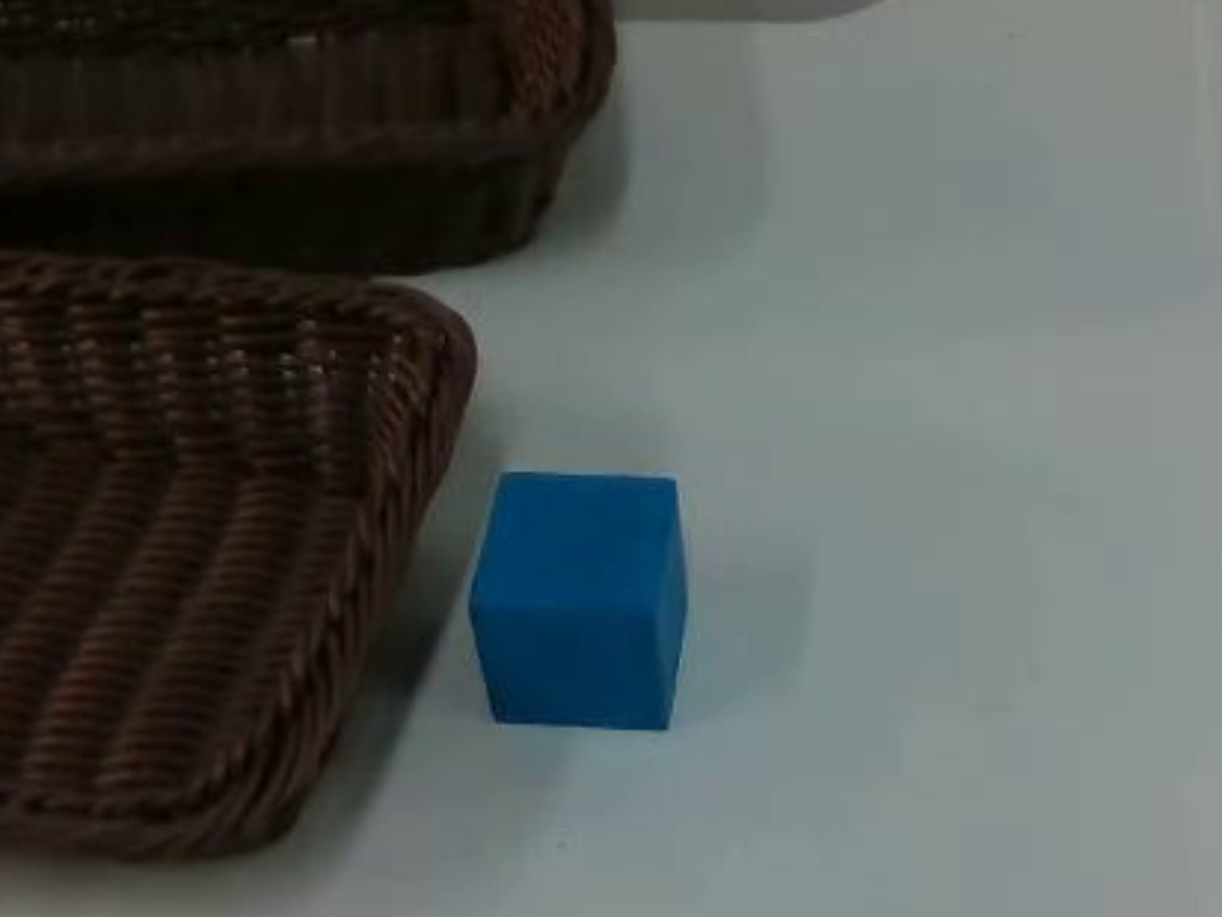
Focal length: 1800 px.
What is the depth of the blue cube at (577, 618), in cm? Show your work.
Real span ≈ 6.9 cm
Opposite edges: (573, 725), (583, 473)
Span in pixels = sqrt((583 - 573)^2 + (725 - 473)^2) = 252 px
Distance = focal length * real span / span in pixels = 1800 * 6.9 / 252 = 49.3 cm
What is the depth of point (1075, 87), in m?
0.68
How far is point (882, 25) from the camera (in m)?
0.71
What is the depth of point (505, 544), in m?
0.47
